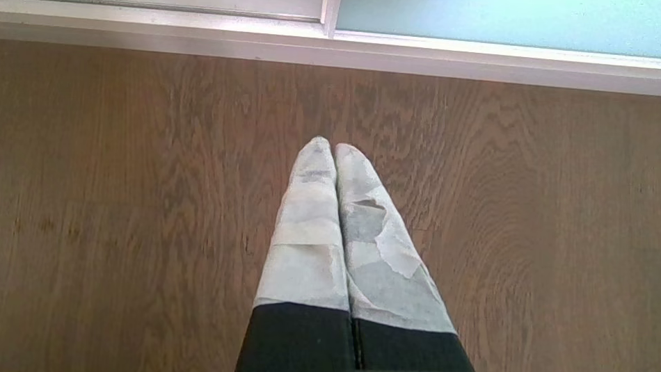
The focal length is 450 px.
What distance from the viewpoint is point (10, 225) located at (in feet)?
1.839

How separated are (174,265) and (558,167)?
0.546m

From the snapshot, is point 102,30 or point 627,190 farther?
point 627,190

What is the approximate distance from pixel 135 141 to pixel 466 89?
0.467m

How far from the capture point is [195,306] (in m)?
0.577

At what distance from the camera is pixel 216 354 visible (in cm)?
57.4

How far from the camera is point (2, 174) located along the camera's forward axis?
0.565 metres

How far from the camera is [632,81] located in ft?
2.085

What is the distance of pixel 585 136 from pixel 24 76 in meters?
0.796

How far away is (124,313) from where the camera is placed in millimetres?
566

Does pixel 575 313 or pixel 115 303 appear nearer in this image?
pixel 115 303

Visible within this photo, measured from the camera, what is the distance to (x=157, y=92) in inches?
23.55

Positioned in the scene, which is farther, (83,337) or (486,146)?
(486,146)

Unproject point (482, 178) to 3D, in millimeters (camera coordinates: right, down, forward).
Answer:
(208, -11, 638)

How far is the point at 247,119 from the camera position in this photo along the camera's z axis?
23.94 inches

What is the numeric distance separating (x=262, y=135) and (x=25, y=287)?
0.376 metres

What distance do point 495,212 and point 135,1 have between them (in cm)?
55.1

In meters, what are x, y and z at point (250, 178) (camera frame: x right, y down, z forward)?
(-0.111, -0.011, 0.601)

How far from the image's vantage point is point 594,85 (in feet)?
2.132

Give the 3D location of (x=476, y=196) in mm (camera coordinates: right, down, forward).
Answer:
(198, 14, 635)

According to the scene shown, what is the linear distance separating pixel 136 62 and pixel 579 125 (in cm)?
63.1
